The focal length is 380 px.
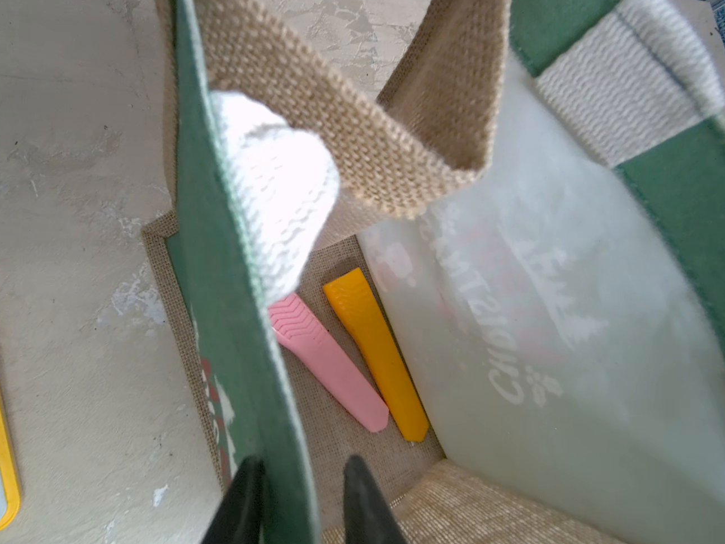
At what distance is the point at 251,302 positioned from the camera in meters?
0.069

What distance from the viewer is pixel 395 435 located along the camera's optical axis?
1.021 ft

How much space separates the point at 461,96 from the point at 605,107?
62 millimetres

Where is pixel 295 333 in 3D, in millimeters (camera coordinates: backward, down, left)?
(-274, 42, 52)

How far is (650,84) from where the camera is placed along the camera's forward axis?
0.400ft

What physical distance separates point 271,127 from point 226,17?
2.1 cm

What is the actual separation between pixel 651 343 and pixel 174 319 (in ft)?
0.845

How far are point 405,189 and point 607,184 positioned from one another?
94 mm

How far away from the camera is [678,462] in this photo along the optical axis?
0.155 metres

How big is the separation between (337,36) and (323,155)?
1.105 ft

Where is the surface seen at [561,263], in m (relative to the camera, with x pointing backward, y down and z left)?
(-0.167, -0.004, -0.078)

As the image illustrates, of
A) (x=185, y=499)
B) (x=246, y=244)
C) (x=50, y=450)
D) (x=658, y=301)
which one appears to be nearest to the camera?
(x=246, y=244)

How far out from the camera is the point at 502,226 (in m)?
0.183

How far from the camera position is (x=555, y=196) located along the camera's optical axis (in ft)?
0.514

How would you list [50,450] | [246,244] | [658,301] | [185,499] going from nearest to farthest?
[246,244], [658,301], [50,450], [185,499]

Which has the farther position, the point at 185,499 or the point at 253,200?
the point at 185,499

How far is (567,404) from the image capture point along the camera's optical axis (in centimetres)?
19.0

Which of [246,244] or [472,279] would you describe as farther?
[472,279]

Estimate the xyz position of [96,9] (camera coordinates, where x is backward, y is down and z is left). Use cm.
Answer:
(-26.2, -19.4, 21.0)

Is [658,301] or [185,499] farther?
[185,499]

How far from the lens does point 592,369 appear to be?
0.174 meters

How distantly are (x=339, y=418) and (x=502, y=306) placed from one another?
155 millimetres

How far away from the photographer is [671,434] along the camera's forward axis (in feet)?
0.510
